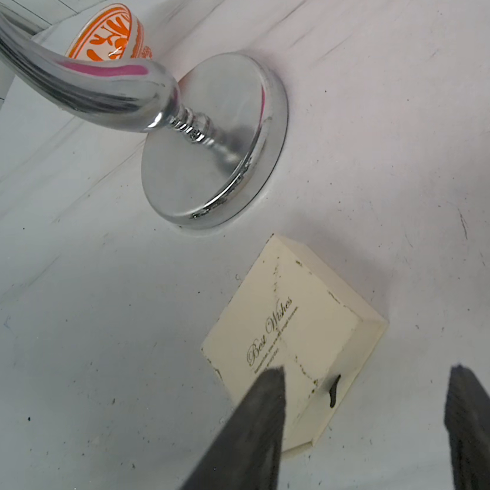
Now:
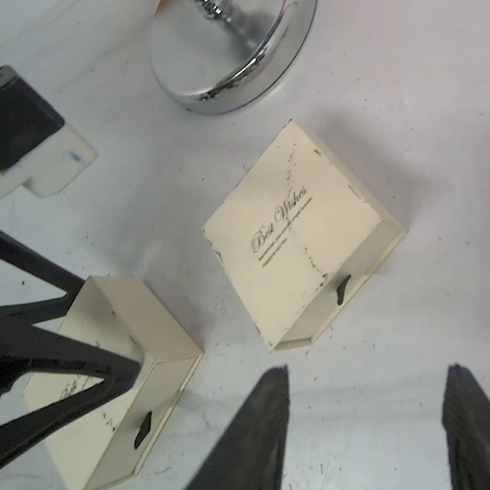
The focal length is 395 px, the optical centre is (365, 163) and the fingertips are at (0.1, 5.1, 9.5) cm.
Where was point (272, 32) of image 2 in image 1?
[252, 148]
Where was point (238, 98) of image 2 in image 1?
[225, 212]
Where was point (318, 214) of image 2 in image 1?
[304, 322]
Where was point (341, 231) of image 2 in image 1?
[327, 335]
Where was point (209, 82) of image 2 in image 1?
[198, 202]
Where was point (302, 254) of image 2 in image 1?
[293, 362]
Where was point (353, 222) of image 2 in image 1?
[337, 325]
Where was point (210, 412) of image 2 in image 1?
out of view
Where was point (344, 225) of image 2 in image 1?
[329, 329]
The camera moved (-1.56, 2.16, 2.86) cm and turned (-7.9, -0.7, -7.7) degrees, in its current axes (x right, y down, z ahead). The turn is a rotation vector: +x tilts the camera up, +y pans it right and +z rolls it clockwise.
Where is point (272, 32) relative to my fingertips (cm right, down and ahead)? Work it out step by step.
Same point in image 1: (252, 148)
Lens distortion: small, but non-square pixels can throw off triangulation
Depth by eye ≈ 26.9 cm
Right of the camera ≈ -6.3 cm
Down from the camera ≈ -8.3 cm
Offset = (right, down, depth) - fingertips = (-6.3, -8.3, 26.9) - (0.1, 5.1, 9.5) = (-6.4, -13.4, 17.4) cm
If I closed now, would that point be between the fingertips? no
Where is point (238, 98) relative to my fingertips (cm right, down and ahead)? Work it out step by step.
Same point in image 1: (225, 212)
Lens distortion: small, but non-square pixels can throw off triangulation
Depth by eye ≈ 27.8 cm
Right of the camera ≈ -9.0 cm
Down from the camera ≈ -4.2 cm
Offset = (right, down, depth) - fingertips = (-9.0, -4.2, 27.8) - (0.1, 5.1, 9.5) = (-9.1, -9.3, 18.3) cm
If I closed now, would that point be between the fingertips? no
